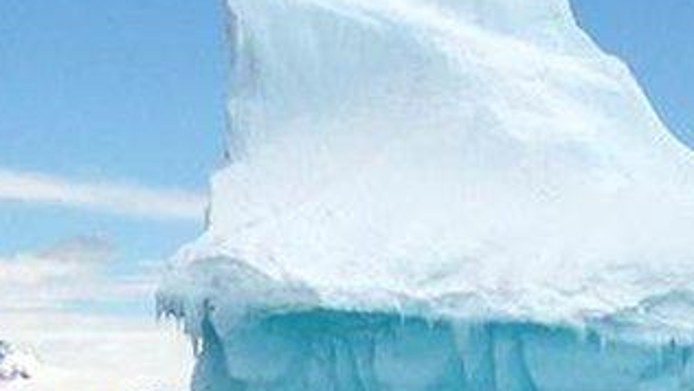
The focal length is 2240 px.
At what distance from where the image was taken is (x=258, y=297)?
4851cm

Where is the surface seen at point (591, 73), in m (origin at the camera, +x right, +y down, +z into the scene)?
(6.17, -3.07, 56.36)

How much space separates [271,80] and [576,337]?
1023cm

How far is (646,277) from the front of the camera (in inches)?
1961

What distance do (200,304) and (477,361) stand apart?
20.5ft

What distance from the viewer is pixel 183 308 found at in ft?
163

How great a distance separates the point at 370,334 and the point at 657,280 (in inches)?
256

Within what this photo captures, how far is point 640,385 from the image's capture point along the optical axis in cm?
5010

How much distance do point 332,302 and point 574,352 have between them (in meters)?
5.78

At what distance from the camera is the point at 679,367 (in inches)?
1963

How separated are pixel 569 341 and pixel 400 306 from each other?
4028mm

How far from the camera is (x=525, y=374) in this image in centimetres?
5037

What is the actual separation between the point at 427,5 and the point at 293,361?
35.7ft

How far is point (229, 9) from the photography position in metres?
54.6

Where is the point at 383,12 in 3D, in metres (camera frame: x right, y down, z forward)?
(0.87, -4.40, 53.72)

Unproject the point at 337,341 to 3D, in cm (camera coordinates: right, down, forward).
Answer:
(-22, 324, 4987)

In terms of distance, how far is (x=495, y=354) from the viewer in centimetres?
4978

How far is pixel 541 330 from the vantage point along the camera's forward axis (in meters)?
49.4
